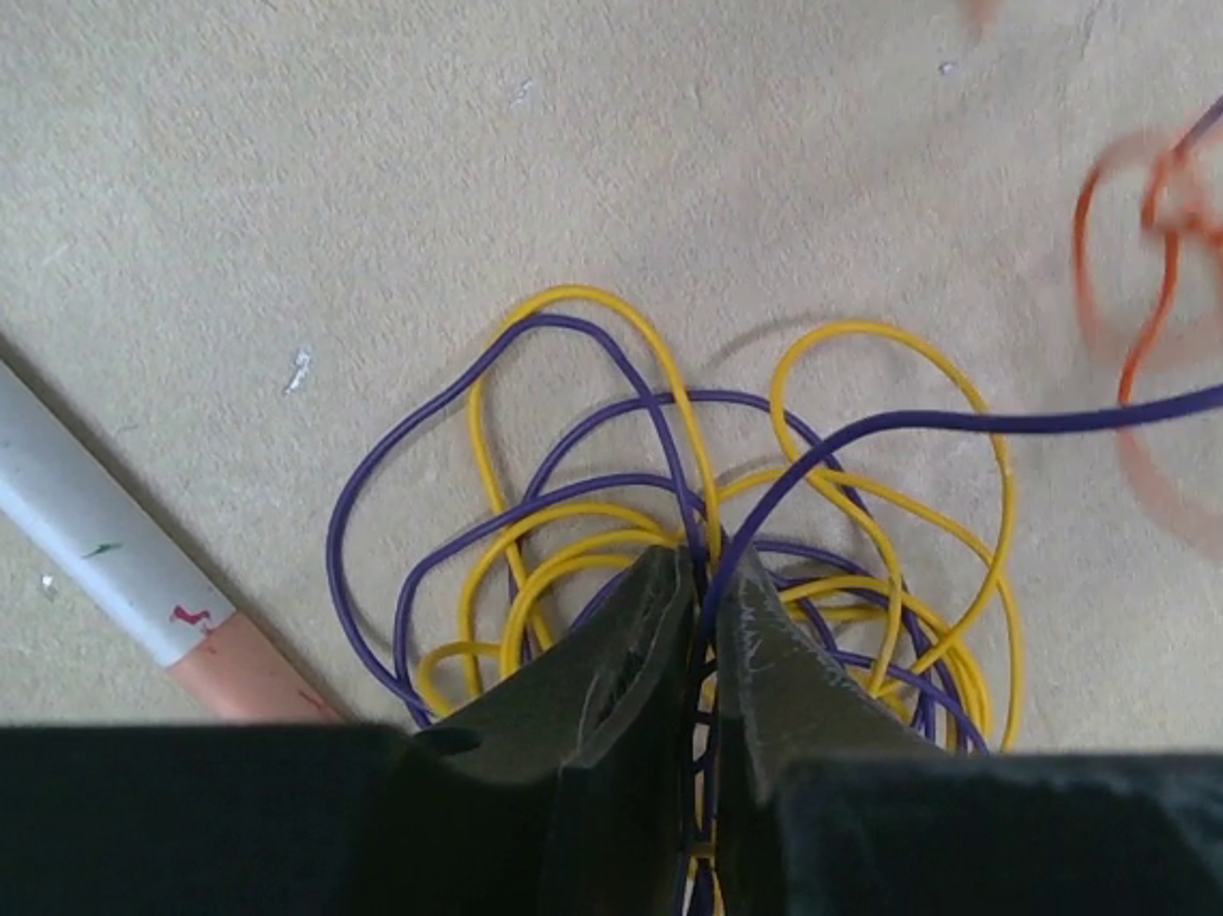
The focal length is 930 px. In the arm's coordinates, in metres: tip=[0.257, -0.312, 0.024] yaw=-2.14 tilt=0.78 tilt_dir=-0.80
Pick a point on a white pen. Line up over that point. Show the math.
White pen: pixel (22, 466)
Where the gripper would land: (691, 550)
Offset right in the picture ~ -0.095 m
Offset up in the picture ~ 0.017 m
Picture right, in the arm's axes = (cos(yaw), sin(yaw)) = (cos(-2.14), sin(-2.14)) = (-0.539, -0.842)
Picture up, in the arm's axes = (-sin(yaw), cos(yaw)) = (0.842, -0.539)
Move = offset right * picture right + offset up * picture up = -0.095 * (-0.539, -0.842) + 0.017 * (0.842, -0.539) = (0.066, 0.071) m
New position = tip + move = (0.257, -0.312) + (0.066, 0.071) = (0.323, -0.241) m
Distance to move = sqrt(0.066**2 + 0.071**2) = 0.097 m
Lined up before moving (within 0.02 m)? 0.097 >= 0.02, so no
